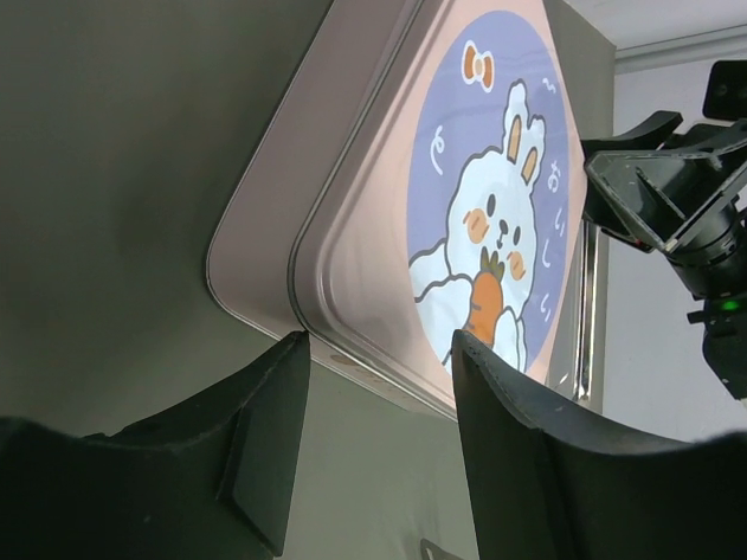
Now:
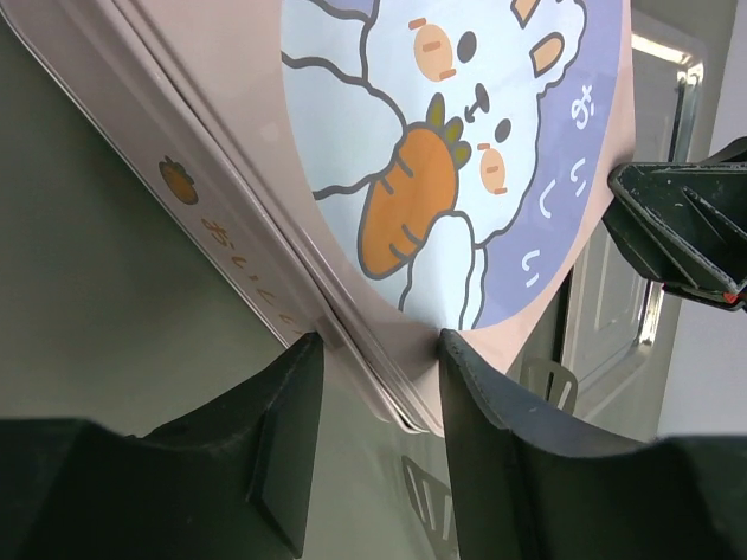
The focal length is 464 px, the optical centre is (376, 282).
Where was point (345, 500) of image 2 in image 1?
out of view
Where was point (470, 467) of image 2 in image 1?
on the gripper
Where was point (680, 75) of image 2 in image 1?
hidden
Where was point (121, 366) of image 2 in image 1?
hidden
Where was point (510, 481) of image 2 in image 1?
on the gripper
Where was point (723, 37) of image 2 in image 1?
hidden
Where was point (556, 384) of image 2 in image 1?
hidden
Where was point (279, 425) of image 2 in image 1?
on the gripper
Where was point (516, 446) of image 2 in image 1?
on the gripper
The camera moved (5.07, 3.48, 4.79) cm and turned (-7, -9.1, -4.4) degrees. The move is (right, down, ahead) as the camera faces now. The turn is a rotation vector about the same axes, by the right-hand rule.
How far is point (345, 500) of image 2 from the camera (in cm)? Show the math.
In image 1: out of view, so can't triangulate
Depth ≈ 23.5 cm
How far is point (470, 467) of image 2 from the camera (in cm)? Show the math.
In image 1: it moves with the camera, so can't triangulate
Depth ≈ 9.3 cm
